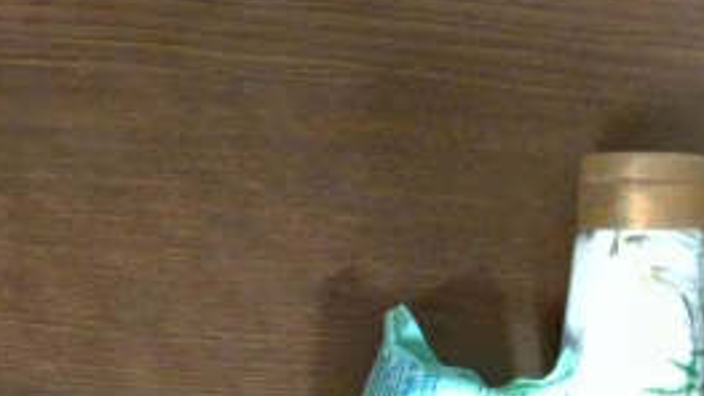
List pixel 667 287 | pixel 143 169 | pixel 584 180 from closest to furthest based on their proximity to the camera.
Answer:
pixel 667 287 → pixel 584 180 → pixel 143 169

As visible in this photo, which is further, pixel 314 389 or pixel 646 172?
pixel 314 389

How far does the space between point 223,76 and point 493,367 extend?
0.158 metres

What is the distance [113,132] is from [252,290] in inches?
3.29

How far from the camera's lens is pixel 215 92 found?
1.157ft

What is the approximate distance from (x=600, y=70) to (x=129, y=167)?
194 mm

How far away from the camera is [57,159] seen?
34.4 cm

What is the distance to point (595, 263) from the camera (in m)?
0.315

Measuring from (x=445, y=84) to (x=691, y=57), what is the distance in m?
0.103

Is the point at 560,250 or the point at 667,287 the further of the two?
the point at 560,250

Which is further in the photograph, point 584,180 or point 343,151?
point 343,151

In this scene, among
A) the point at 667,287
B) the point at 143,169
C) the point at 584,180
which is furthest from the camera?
the point at 143,169

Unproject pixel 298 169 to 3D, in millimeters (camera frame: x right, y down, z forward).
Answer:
(-22, -11, 349)

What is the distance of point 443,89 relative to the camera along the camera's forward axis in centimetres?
35.9

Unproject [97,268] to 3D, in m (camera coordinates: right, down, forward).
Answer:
(-0.100, 0.028, 0.337)

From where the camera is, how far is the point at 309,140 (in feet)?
1.153

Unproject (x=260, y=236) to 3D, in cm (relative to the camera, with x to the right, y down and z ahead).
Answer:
(-3.6, 1.6, 34.3)

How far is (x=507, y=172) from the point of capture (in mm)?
354

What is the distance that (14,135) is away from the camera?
1.129 ft

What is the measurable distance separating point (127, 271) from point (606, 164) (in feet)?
0.605

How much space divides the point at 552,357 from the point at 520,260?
40mm

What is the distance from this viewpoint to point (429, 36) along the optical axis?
14.27 inches

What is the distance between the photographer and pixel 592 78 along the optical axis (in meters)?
0.364
